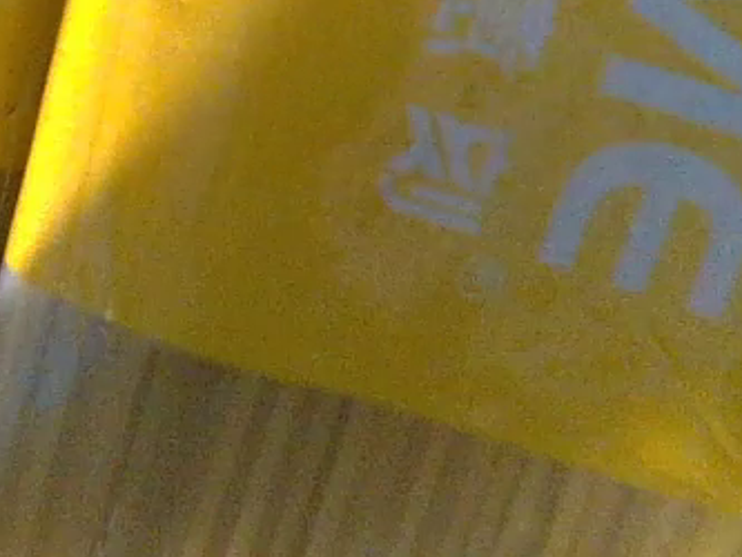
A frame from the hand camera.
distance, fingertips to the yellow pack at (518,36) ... 56 mm
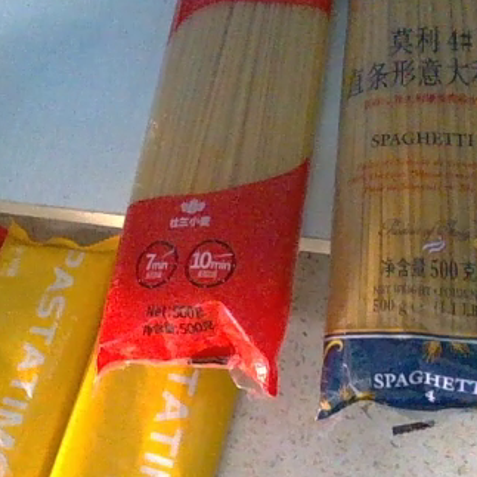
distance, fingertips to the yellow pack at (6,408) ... 233 mm
